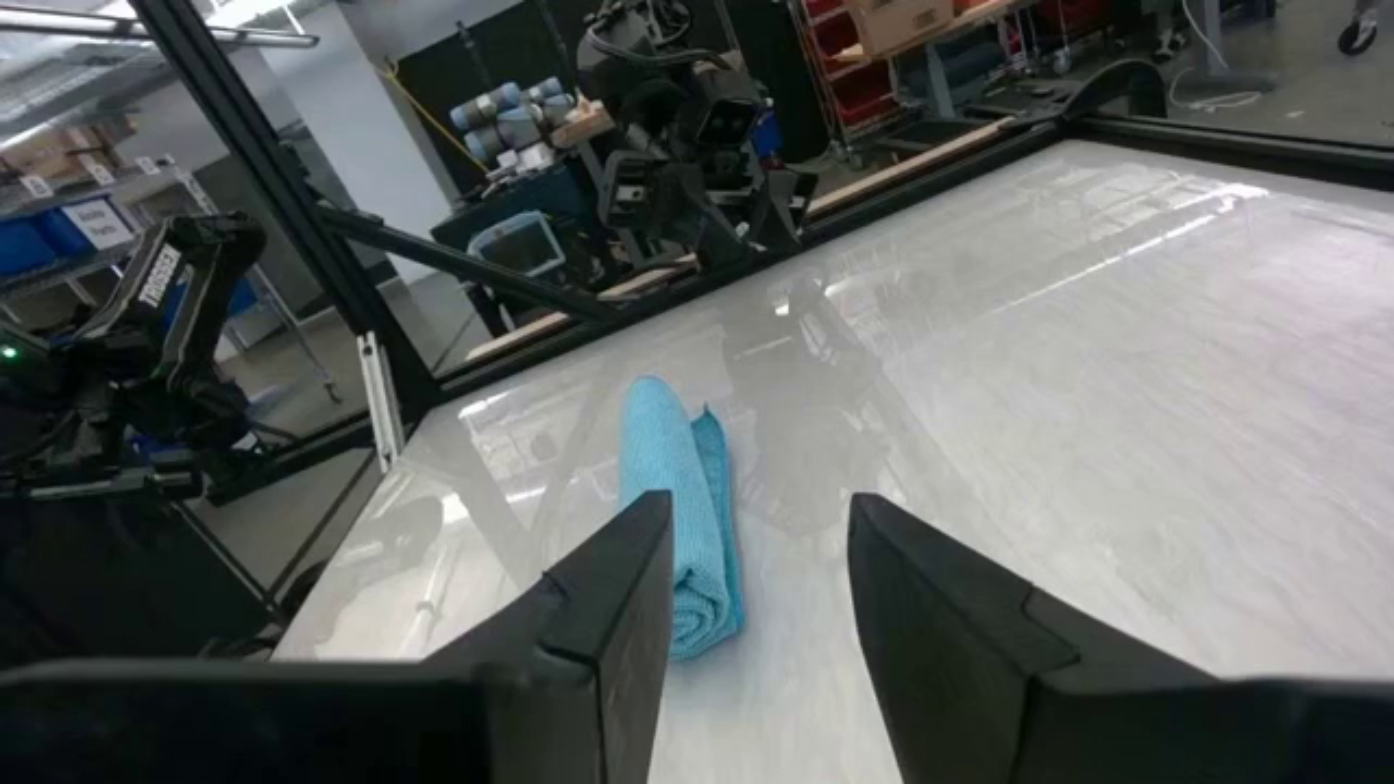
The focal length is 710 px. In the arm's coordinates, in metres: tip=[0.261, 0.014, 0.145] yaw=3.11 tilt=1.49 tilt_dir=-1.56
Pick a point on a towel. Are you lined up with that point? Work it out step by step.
Towel: at (676, 458)
Going straight down, the gripper lands: below the picture
Gap right in the picture: about -0.073 m
Gap up in the picture: about 0.225 m
Picture right, in the arm's axes = (cos(yaw), sin(yaw)) = (cos(3.11), sin(3.11)) = (-1.000, 0.032)
Picture up, in the arm's axes = (-sin(yaw), cos(yaw)) = (-0.032, -1.000)
Move = gap right * picture right + gap up * picture up = -0.073 * (-1.000, 0.032) + 0.225 * (-0.032, -1.000) = (0.066, -0.227) m
Goal = tip + move = (0.261, 0.014) + (0.066, -0.227) = (0.327, -0.213) m
Length of the move = sqrt(0.066^2 + (-0.227)^2) = 0.236 m
Lined up (within 0.02 m)? 0.236 >= 0.02, so no
